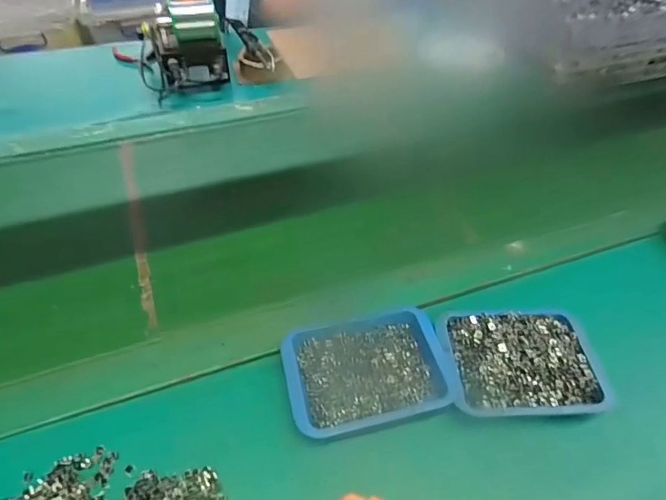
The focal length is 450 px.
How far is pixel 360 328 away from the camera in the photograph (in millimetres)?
483

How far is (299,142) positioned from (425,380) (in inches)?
29.74

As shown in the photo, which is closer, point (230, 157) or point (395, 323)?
point (395, 323)

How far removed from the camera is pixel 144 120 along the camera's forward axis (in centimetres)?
74.3

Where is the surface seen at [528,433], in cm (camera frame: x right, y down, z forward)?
(19.9, 18.7, 44.6)

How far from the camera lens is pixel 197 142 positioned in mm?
1026

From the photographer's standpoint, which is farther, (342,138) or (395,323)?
(342,138)

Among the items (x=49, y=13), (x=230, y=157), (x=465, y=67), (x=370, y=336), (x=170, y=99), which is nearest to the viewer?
(x=370, y=336)

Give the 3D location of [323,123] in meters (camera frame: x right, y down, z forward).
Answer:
(-0.023, -0.299, 1.061)

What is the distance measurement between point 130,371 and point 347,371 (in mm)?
241

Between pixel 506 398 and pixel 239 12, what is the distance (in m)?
1.221

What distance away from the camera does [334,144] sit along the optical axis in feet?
3.474

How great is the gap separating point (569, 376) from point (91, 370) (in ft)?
1.603

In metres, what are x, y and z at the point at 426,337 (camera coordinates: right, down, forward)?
(0.097, 0.091, 0.458)

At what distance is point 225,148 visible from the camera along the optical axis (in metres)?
1.047

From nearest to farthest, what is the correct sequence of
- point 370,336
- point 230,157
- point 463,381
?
point 463,381 < point 370,336 < point 230,157

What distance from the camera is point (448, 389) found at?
42.1 cm

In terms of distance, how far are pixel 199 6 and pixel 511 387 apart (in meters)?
0.731

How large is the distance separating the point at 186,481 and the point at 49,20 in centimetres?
219.1

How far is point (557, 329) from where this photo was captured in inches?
18.26

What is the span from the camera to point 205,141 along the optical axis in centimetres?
103.1

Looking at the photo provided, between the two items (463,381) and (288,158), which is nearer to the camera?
(463,381)

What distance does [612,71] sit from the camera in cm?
92.3
